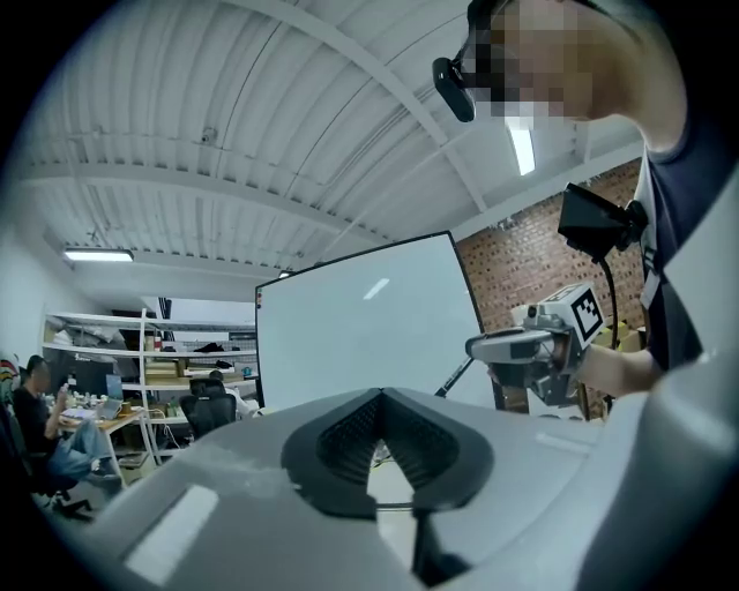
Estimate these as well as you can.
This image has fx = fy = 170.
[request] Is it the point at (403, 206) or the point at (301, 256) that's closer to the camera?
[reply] point at (403, 206)
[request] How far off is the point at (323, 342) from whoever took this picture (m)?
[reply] 0.81
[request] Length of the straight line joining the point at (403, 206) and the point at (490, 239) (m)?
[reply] 1.22
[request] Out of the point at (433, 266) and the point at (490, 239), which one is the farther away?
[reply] point at (490, 239)
